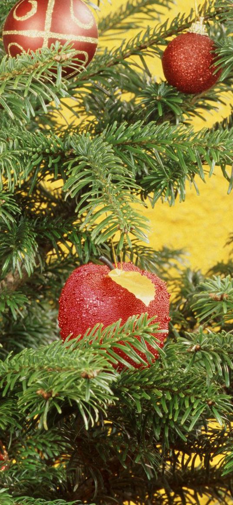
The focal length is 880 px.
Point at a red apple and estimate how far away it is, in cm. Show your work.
Location: (107, 304)
Edges: (60, 298), (168, 311)
Size in pixels = sqrt((168 - 60)**2 + (311 - 298)**2) = 109 px
Actual size ~ 7.0 cm
Depth = focal length * actual size / size in pixels = 880 * 7.0 / 109 = 56.5 cm
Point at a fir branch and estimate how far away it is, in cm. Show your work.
Location: (103, 190)
Edges: (80, 136), (129, 245)
Size in pixels = sqrt((129 - 80)**2 + (245 - 136)**2) = 120 px
Actual size ~ 7.5 cm
Depth = focal length * actual size / size in pixels = 880 * 7.5 / 120 = 55.0 cm
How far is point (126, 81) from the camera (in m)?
0.759
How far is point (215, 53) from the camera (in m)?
0.654
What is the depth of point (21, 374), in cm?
49.2
